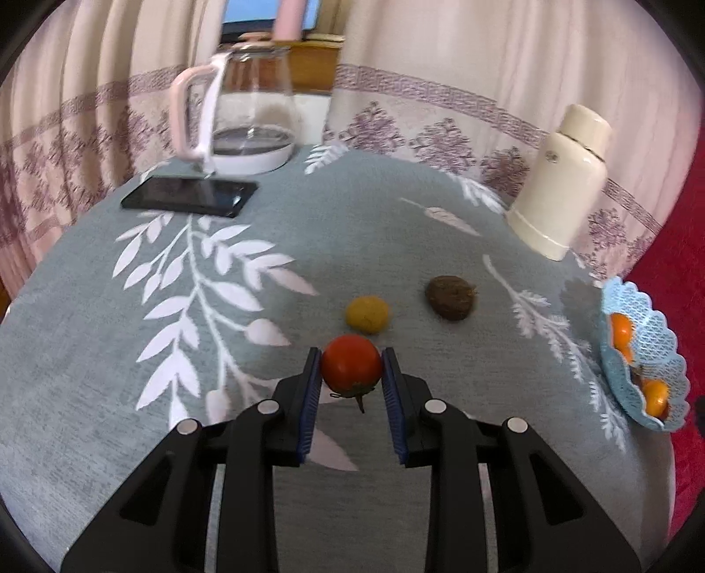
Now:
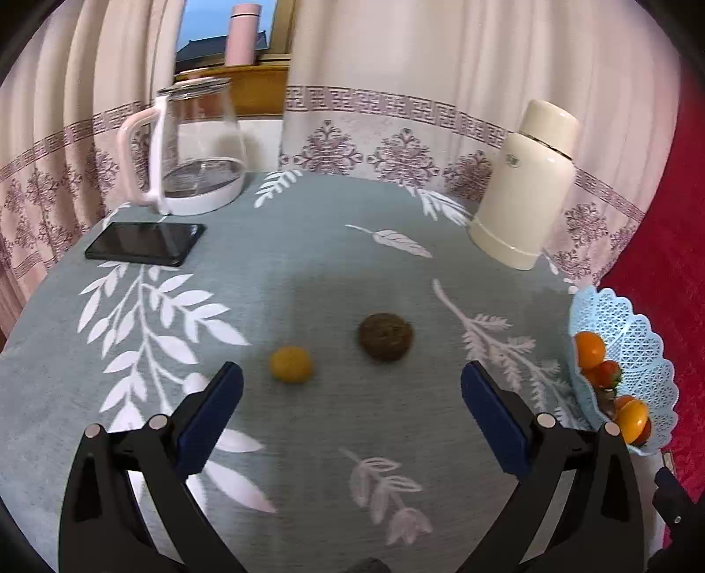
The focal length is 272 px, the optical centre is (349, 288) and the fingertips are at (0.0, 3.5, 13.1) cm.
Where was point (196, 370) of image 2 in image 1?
[260, 317]
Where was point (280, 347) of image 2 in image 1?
[354, 297]
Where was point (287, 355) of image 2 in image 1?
[367, 304]
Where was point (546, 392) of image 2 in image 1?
[582, 366]
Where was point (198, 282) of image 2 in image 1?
[258, 232]
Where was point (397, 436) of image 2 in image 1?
[469, 390]
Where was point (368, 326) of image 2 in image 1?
[440, 284]
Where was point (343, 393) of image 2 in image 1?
[417, 346]
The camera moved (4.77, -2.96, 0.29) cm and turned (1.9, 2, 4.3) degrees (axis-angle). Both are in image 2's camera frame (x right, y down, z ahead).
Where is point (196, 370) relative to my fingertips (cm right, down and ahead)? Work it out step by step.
In image 1: (260, 317)
Lens distortion: too large to triangulate
Depth by eye ≈ 16.6 cm
Right of the camera ≈ -11.0 cm
Down from the camera ≈ 5.9 cm
From the fingertips = (right, down, depth) − fingertips = (-11.0, 5.9, 16.6) − (0.0, 3.5, 13.1) = (-11.0, 2.4, 3.5) cm
Would the fingertips close on that exact spot? no
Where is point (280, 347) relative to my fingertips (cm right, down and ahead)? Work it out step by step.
In image 1: (354, 297)
Lens distortion: small
Without the rotation = (354, 297) rotated by (-1.9, -2, -4.3) degrees = (346, 306)
Disparity in x = 346 − 280 = 66 px
Pixels from centre = 346 − 349 = -3 px
Depth = (focal length × move right − pixels from centre × move ahead) / disparity = (272 × 4.77 − (-3) × 0.29) / 66 = (1297.44 − (-0.87)) / 66 = 1298.31 / 66 = 19.7 cm
Right of the camera ≈ -5.3 cm
Down from the camera ≈ 4.4 cm
From the fingertips = (right, down, depth) − fingertips = (-5.3, 4.4, 19.7) − (0.0, 3.5, 13.1) = (-5.3, 0.9, 6.6) cm
Would the fingertips close on that exact spot? no
